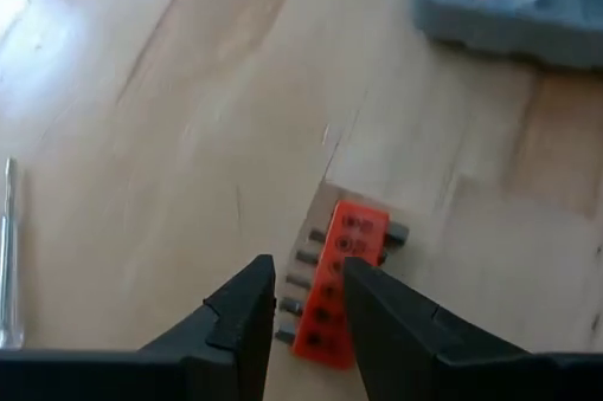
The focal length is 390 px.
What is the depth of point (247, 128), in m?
0.146
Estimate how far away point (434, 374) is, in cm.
5.8
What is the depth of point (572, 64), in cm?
13.6
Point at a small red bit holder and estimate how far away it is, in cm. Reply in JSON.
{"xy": [338, 282], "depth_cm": 10.8}
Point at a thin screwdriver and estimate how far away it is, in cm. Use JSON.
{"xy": [5, 252], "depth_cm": 13.6}
